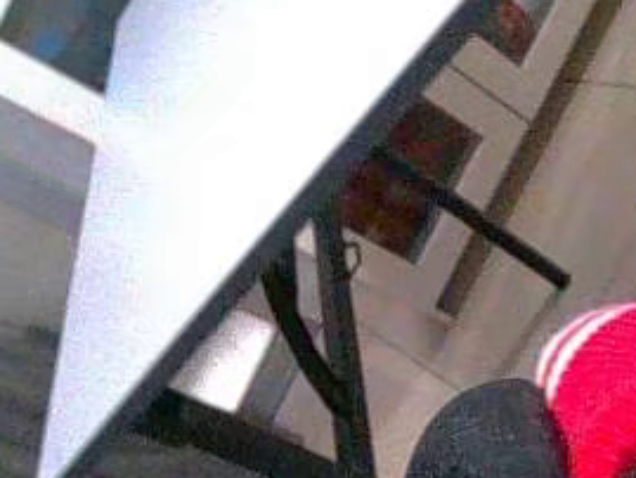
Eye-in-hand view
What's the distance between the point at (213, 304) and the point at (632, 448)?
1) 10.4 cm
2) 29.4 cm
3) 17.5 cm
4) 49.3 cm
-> 4
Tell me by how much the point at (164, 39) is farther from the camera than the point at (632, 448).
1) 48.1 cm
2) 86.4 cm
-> 2
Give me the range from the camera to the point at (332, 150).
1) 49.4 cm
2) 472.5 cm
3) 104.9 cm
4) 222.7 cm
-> 1
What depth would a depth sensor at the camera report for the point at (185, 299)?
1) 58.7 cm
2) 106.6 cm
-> 1
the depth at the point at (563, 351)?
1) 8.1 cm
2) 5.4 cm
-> 1
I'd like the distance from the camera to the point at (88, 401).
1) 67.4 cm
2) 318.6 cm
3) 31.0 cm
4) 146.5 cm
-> 1
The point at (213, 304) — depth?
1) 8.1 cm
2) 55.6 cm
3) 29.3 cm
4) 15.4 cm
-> 2
